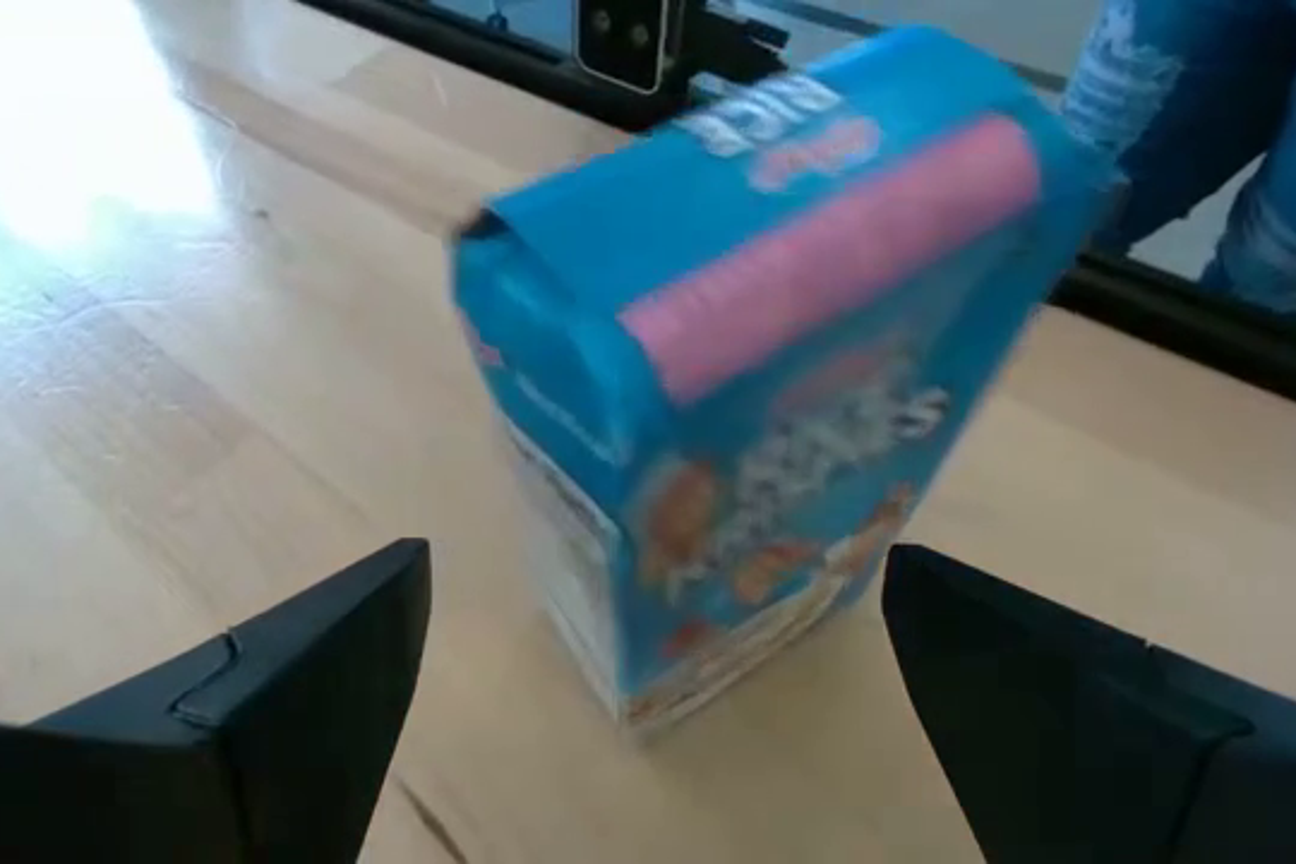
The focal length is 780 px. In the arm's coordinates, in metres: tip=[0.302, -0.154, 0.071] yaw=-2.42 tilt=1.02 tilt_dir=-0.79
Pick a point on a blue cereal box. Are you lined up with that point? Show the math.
Blue cereal box: at (750, 296)
Going straight down, the gripper lands at: (655, 575)
Error right in the picture ≈ 0.011 m
Error up in the picture ≈ 0.006 m
Picture right, in the arm's axes = (cos(yaw), sin(yaw)) = (cos(-2.42), sin(-2.42)) = (-0.751, -0.661)
Picture up, in the arm's axes = (-sin(yaw), cos(yaw)) = (0.661, -0.751)
Move = error right × picture right + error up × picture up = 0.011 × (-0.751, -0.661) + 0.006 × (0.661, -0.751) = (-0.004, -0.012) m
Goal = tip + move = (0.302, -0.154) + (-0.004, -0.012) = (0.298, -0.166) m
Length of the move = √((-0.004)² + (-0.012)²) = 0.013 m
Lined up (within 0.02 m)? 0.013 < 0.02, so yes
